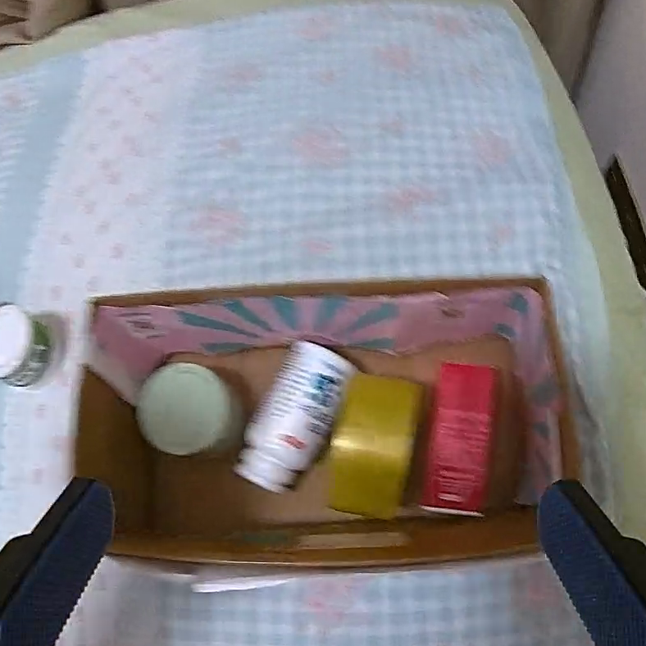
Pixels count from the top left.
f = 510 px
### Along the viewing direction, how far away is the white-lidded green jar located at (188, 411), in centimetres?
I'd estimate 34.4 centimetres.

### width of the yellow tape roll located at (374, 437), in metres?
I'd say 0.046 metres.

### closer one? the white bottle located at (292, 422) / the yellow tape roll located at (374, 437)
Pretty sure it's the yellow tape roll.

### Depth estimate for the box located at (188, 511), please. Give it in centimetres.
The camera is 35.8 centimetres from the box located at (188, 511).

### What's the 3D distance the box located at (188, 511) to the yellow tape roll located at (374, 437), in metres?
About 0.170 metres apart.

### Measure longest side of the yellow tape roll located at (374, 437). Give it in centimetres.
around 8.4 centimetres

